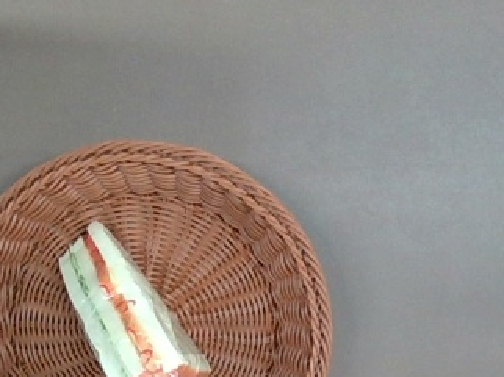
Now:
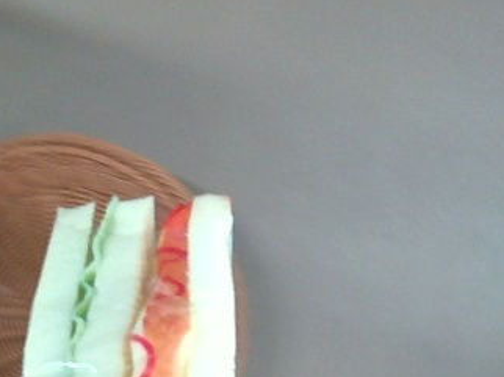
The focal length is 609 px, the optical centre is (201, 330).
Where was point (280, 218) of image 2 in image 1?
[328, 174]
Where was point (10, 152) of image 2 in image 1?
[52, 175]
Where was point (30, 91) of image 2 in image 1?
[46, 109]
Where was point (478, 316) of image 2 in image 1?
out of view
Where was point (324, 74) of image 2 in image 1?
[339, 18]
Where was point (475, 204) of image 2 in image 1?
out of view
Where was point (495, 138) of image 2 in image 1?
out of view
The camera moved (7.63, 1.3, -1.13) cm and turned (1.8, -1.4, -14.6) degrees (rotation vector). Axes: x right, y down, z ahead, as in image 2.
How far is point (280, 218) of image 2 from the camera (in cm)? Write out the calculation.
Match in image 1: (328, 174)
Lens distortion: small
Without the rotation = (328, 174) rotated by (-1.8, 1.4, 14.6) degrees = (375, 232)
Disparity in x = 375 − 280 = 95 px
Pixels from centre = 375 − 201 = 174 px
Depth = (focal length × move right − pixels from centre × move ahead) / disparity = (609 × 7.63 − 174 × (-1.13)) / 95 = (4646.67 − (-196.62)) / 95 = 4843.29 / 95 = 51.0 cm
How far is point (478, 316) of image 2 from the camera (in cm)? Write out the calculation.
Match in image 1: out of view, so can't triangulate
Depth ≈ 51.2 cm
